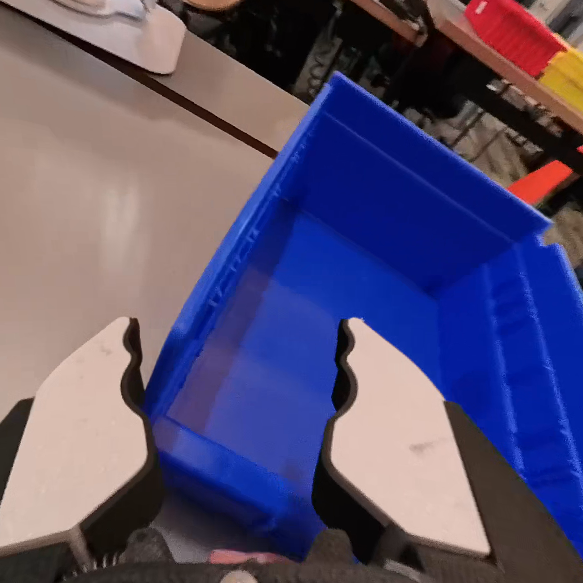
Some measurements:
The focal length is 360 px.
Work out how far the point at (515, 75) is from the blue bin at (391, 284).
Options: 990mm | 677mm | 2118mm | 1448mm
1448mm
Tell me if the point at (515, 75) is farther away than the point at (327, 237).
Options: No | Yes
Yes
Does the point at (251, 361) or the point at (344, 111) sit farther from the camera?
Options: the point at (251, 361) | the point at (344, 111)
the point at (344, 111)
What's the depth of the blue bin at (391, 284) in this frame?
Options: 653mm | 358mm
358mm
Please tell me the depth of the point at (520, 253) as seen from the camera.
Options: 1594mm | 727mm | 3494mm | 331mm
331mm
i need the depth for the point at (93, 449)
Options: 66mm | 41mm | 26mm | 16mm
66mm
How far does the camera sit from the point at (83, 85)?
Options: 466mm | 315mm
315mm
